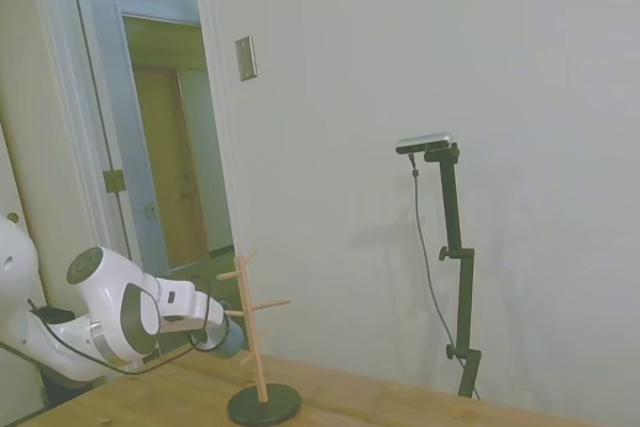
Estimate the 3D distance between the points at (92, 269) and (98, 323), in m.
0.08
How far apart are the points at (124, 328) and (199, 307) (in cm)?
15.8
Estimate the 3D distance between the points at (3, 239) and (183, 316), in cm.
31.9
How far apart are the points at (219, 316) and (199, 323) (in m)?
0.04
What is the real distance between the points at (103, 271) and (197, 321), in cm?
21.2
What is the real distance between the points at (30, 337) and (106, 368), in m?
0.12
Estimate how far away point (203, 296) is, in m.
0.83
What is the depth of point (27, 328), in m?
0.69
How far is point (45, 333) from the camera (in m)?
0.72
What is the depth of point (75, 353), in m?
0.70
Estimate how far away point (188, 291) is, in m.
0.81
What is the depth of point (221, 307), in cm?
86.4
